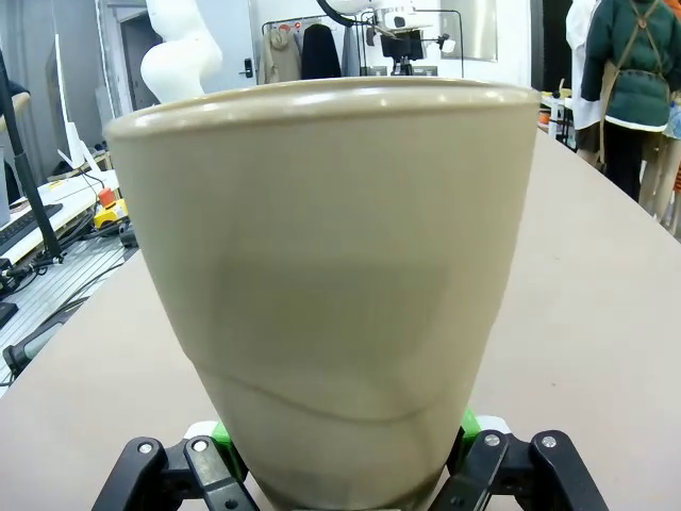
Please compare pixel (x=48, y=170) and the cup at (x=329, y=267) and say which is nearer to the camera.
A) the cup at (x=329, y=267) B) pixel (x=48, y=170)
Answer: A) the cup at (x=329, y=267)
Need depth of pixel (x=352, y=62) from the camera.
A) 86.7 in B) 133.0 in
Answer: B) 133.0 in
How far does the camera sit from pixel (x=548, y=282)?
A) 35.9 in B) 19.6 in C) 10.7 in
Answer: C) 10.7 in
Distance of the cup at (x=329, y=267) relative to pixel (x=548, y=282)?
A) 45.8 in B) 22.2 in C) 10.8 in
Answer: C) 10.8 in
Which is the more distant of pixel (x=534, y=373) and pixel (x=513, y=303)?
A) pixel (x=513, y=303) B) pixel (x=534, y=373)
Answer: A) pixel (x=513, y=303)
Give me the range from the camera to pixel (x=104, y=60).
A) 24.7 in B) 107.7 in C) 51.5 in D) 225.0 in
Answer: B) 107.7 in
